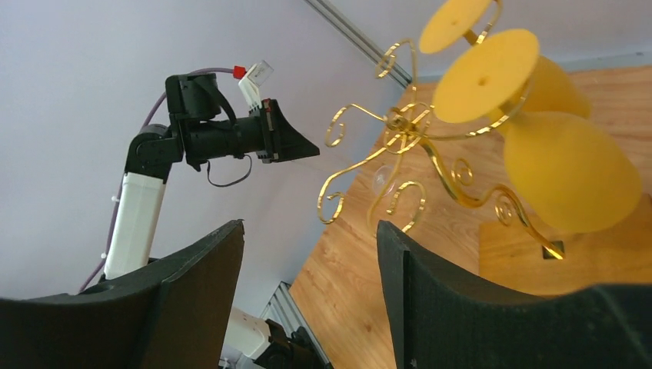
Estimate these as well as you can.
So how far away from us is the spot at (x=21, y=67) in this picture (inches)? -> 26.4 in
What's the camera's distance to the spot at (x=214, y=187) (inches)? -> 34.4 in
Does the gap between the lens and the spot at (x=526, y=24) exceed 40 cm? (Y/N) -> Y
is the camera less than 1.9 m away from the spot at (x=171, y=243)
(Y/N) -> Y
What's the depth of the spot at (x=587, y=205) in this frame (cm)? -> 25.4 cm
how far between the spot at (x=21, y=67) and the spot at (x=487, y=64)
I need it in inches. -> 34.1 in
